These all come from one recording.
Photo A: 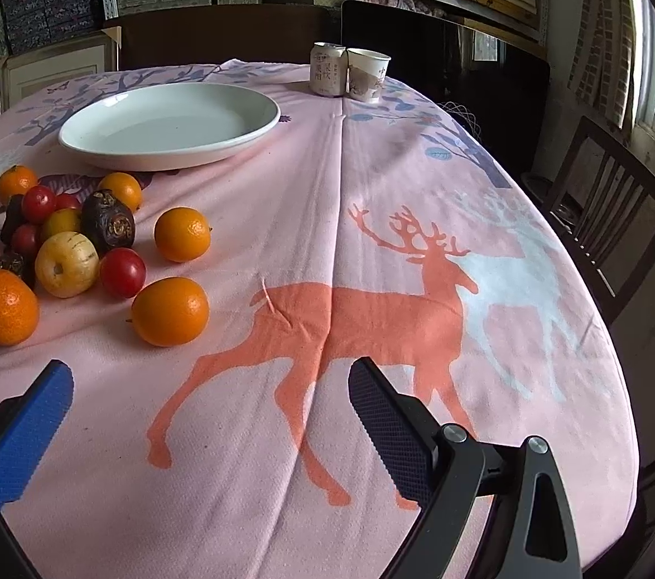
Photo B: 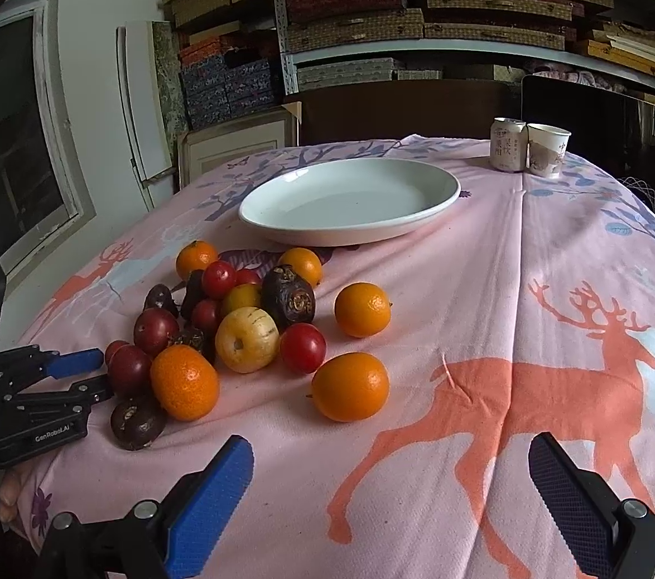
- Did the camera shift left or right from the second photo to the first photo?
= right
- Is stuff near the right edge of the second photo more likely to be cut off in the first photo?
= no
